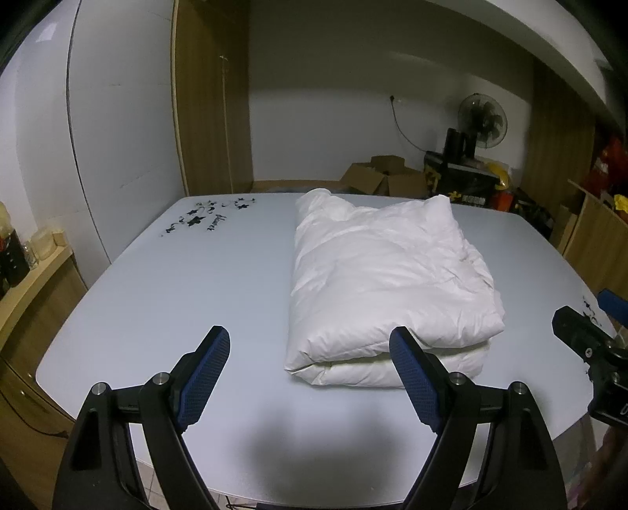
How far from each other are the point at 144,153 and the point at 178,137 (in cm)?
22.0

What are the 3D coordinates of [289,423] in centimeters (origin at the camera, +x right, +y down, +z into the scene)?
(-1.8, 16.5, 21.1)

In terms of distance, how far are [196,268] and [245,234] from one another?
153 mm

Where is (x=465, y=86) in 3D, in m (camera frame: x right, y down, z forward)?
(1.271, -1.418, 1.247)

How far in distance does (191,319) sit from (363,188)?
1.31 m

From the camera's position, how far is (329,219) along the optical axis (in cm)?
46.1

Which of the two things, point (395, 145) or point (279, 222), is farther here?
point (395, 145)

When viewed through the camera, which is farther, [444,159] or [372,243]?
[444,159]

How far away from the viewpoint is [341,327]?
241mm

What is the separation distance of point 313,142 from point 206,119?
937 mm

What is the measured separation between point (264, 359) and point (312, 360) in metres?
0.07

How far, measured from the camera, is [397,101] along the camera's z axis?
4.769ft

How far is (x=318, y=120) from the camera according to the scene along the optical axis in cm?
161.8

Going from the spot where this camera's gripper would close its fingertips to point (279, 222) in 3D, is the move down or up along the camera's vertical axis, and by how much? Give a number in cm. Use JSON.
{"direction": "up", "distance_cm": 13.7}

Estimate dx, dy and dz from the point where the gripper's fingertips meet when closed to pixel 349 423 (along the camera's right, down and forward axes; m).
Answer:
(0.044, 0.128, 0.075)

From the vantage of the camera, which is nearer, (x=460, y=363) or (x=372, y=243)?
(x=460, y=363)

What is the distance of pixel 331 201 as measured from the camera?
502mm

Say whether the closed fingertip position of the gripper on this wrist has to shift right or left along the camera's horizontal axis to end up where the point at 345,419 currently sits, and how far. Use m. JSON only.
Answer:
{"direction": "right", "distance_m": 0.040}

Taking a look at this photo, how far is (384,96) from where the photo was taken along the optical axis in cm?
145.0

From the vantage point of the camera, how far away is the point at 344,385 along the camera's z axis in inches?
9.62

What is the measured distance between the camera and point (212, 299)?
36.8 cm

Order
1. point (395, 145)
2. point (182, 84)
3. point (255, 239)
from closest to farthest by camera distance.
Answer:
1. point (255, 239)
2. point (182, 84)
3. point (395, 145)

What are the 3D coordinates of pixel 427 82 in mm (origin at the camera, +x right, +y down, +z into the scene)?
(925, -1389, 1312)

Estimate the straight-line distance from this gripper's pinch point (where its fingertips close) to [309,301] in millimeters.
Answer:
178

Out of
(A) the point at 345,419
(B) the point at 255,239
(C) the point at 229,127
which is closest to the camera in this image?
(A) the point at 345,419

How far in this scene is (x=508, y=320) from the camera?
281mm

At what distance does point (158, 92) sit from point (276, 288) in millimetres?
887
